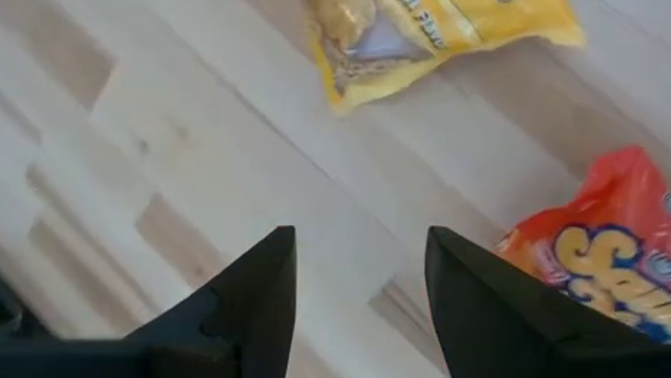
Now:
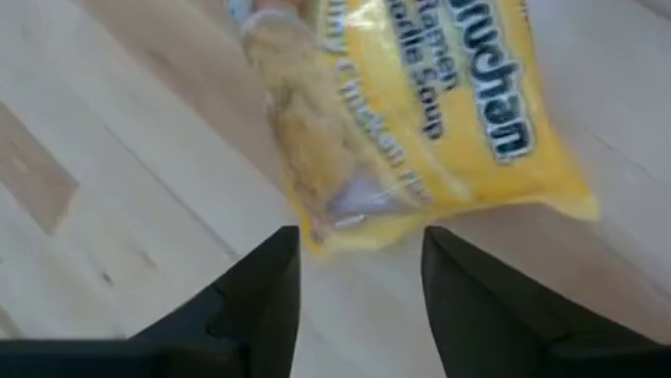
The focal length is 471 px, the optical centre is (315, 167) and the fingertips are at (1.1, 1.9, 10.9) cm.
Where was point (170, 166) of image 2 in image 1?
[203, 38]
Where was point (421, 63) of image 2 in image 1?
out of view
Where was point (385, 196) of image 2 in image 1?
[402, 41]
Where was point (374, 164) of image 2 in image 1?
[393, 11]
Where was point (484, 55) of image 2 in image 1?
out of view
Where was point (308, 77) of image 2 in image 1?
out of view
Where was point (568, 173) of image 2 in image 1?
[560, 6]
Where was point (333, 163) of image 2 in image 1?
[355, 13]
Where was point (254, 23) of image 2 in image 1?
out of view
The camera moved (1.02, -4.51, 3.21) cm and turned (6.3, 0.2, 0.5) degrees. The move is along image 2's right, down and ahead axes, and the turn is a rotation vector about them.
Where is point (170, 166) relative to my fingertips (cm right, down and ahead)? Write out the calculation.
In image 1: (203, 38)
Lens distortion: small
With the camera's turn undone = (203, 38) rotated by (-6.3, -0.2, -0.5) degrees = (203, 93)
Parallax in y = 93 - 166 = -73 px
Pixels from centre = 93 - 167 = -74 px
Depth = (focal length * move down - pixels from centre * move ahead) / parallax = (471 * (-4.51) - (-74) * 3.21) / (-73) = (-2124.21 - (-237.54)) / (-73) = -1886.67 / (-73) = 25.8 cm
Right of the camera = (x - centre x) * depth / focal length = (170 - 315) * 25.8 / 471 = -7.9 cm
Down from the camera = (y - centre y) * depth / focal length = (166 - 167) * 25.8 / 471 = -0.1 cm
Offset = (right, down, depth) - fingertips = (-7.9, -0.1, 25.8) - (1.1, 1.9, 10.9) = (-9.0, -2.0, 14.9) cm
Between the fingers? no
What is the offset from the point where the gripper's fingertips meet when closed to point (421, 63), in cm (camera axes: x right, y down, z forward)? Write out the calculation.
In image 1: out of view, so can't triangulate
Estimated depth ~ 17.2 cm
Right of the camera = (x - centre x) * depth / focal length = (421 - 315) * 17.2 / 471 = 3.9 cm
Down from the camera = (y - centre y) * depth / focal length = (63 - 167) * 17.2 / 471 = -3.8 cm
Offset = (right, down, depth) - fingertips = (3.9, -3.8, 17.2) - (1.1, 1.9, 10.9) = (2.8, -5.7, 6.3) cm
Between the fingers? no
